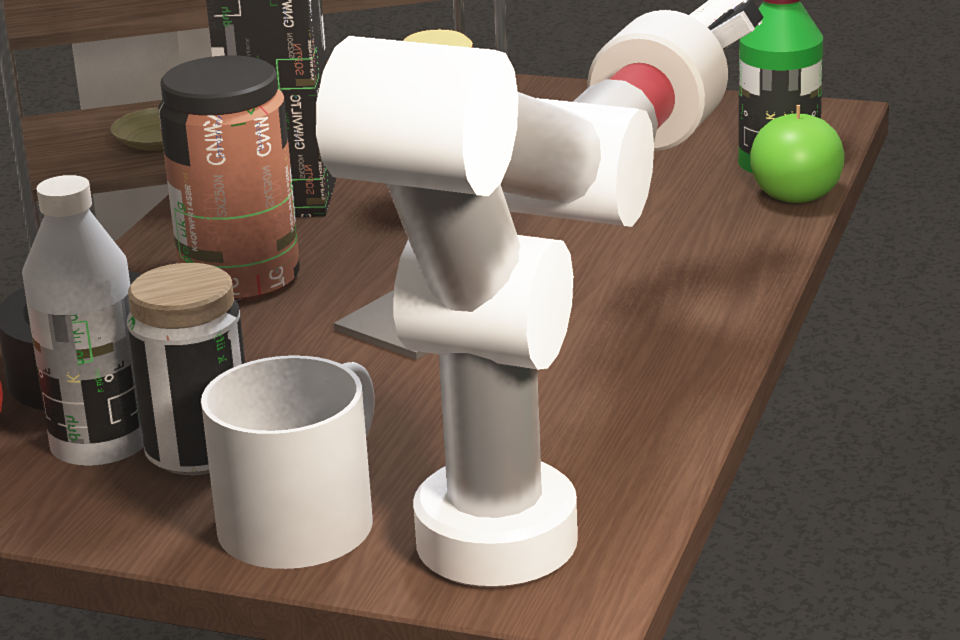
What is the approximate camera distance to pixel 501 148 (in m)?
1.01

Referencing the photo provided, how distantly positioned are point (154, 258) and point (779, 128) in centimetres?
46.1

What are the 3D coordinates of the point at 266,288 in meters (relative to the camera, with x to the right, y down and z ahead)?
(-0.147, -0.022, 1.474)

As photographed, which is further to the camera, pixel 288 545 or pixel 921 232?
pixel 921 232

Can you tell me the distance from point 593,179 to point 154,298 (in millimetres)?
260

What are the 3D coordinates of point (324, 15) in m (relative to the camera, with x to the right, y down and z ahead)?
(-0.355, -0.694, 4.898)

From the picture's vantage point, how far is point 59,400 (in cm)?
127.3

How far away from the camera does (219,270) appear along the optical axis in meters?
1.26

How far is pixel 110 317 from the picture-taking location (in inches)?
49.39

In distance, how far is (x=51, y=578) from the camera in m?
1.20

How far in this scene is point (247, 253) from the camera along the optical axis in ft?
4.78

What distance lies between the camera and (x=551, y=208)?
1227mm

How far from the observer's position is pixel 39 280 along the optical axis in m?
1.24

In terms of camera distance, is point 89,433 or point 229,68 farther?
point 229,68

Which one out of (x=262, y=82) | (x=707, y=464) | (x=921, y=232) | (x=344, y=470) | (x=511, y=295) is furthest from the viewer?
(x=921, y=232)

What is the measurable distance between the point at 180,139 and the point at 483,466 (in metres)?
0.40

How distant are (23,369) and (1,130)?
3110mm

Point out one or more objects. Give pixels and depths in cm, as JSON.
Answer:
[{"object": "jar", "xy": [180, 356], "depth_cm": 123.1}, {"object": "bottle", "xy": [81, 329], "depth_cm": 124.8}]
